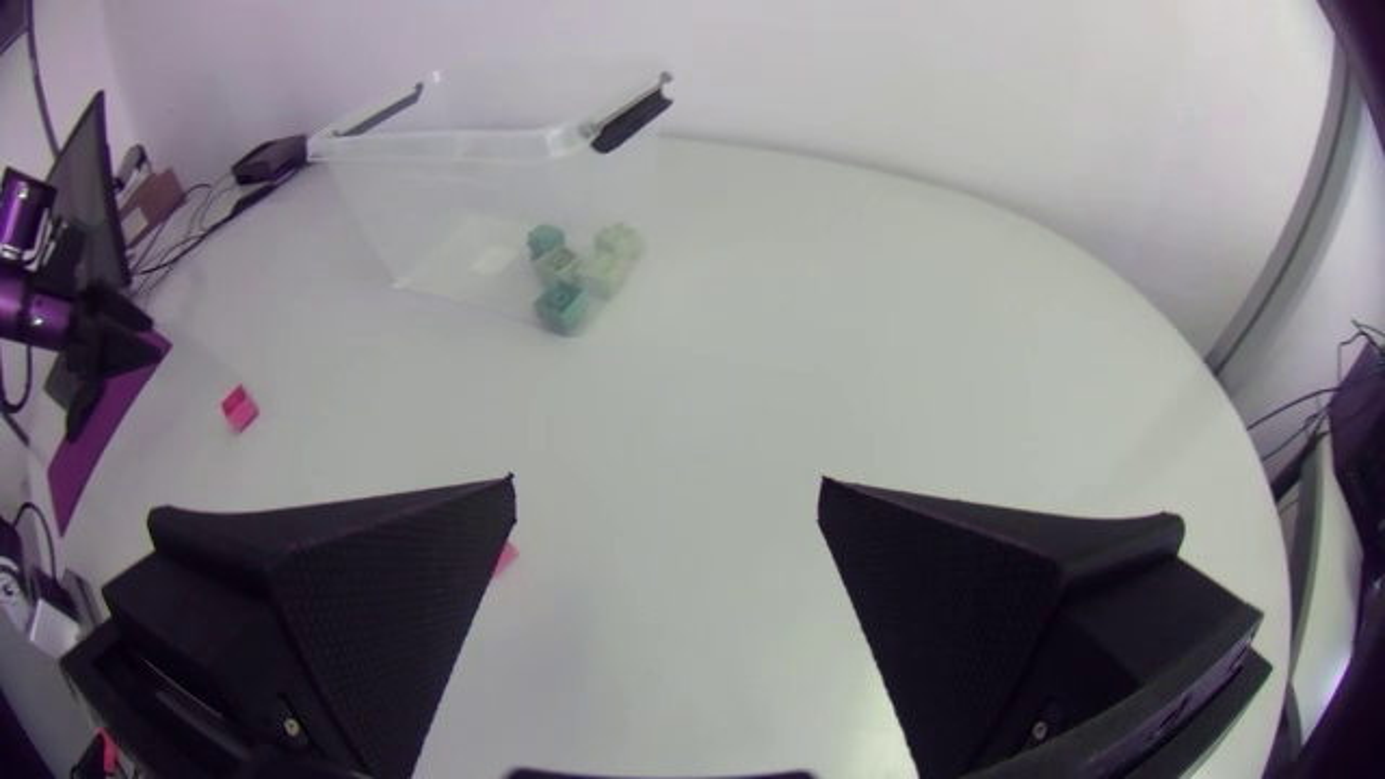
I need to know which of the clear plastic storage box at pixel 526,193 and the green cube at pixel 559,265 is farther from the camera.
The green cube.
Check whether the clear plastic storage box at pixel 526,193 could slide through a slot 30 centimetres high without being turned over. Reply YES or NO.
YES.
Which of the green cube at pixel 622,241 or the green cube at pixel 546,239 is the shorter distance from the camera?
The green cube at pixel 546,239.
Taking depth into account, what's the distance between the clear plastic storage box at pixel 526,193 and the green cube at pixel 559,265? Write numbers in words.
Seven centimetres.
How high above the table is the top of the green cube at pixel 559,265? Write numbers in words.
Eight centimetres.
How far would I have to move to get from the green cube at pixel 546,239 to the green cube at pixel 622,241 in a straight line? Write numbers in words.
Ten centimetres.
